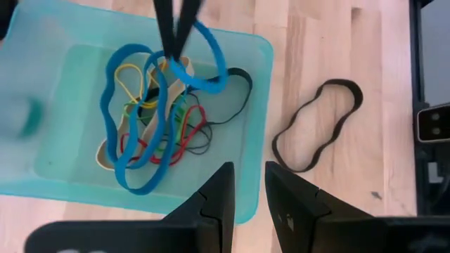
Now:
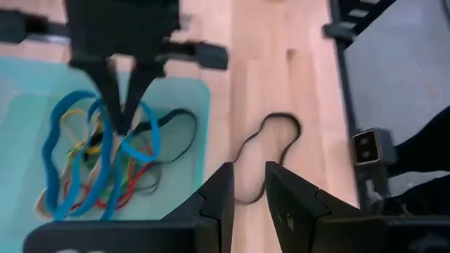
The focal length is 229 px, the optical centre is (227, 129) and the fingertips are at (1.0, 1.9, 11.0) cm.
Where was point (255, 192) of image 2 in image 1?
[306, 160]
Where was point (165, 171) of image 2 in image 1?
[216, 133]
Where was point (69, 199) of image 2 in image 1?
[128, 152]
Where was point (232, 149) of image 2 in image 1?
[285, 115]
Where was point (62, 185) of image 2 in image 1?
[119, 139]
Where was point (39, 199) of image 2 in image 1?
[99, 149]
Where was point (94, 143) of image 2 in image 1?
[149, 98]
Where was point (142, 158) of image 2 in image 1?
[194, 118]
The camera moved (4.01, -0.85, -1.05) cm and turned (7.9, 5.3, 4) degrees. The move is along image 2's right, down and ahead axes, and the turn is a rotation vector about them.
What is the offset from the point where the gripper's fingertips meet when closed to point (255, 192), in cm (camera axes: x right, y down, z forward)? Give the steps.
Match in image 1: (306, 160)
Lens distortion: small
Without the rotation = (306, 160) rotated by (-7.9, -5.3, -4) degrees = (288, 187)
Shift in x = 288 - 255 = 33 px
Pixels from centre = 288 - 227 = 61 px
Depth = (focal length · move right - pixels from centre · move ahead) / shift = (229 · 4.01 - 61 · (-1.05)) / 33 = (918.29 - (-64.05)) / 33 = 982.34 / 33 = 29.8 cm
Right of the camera = (x - centre x) · depth / focal length = (255 - 227) · 29.8 / 229 = 3.6 cm
Down from the camera = (y - centre y) · depth / focal length = (192 - 129) · 29.8 / 229 = 8.2 cm
From the fingertips = (right, down, depth) - fingertips = (3.6, 8.2, 29.8) - (1.0, 1.9, 11.0) = (2.6, 6.3, 18.8) cm
Is that point where the fingertips would close? no
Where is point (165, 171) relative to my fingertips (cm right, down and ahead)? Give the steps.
Match in image 1: (216, 133)
Lens distortion: small
Without the rotation = (216, 133) rotated by (-7.9, -5.3, -4) degrees = (196, 167)
Shift in x = 196 - 165 = 31 px
Pixels from centre = 196 - 227 = -31 px
Depth = (focal length · move right - pixels from centre · move ahead) / shift = (229 · 4.01 - (-31) · (-1.05)) / 31 = (918.29 - 32.55) / 31 = 885.74 / 31 = 28.6 cm
Right of the camera = (x - centre x) · depth / focal length = (165 - 227) · 28.6 / 229 = -7.7 cm
Down from the camera = (y - centre y) · depth / focal length = (171 - 129) · 28.6 / 229 = 5.2 cm
From the fingertips = (right, down, depth) - fingertips = (-7.7, 5.2, 28.6) - (1.0, 1.9, 11.0) = (-8.7, 3.3, 17.6) cm
Is that point where the fingertips would close? no
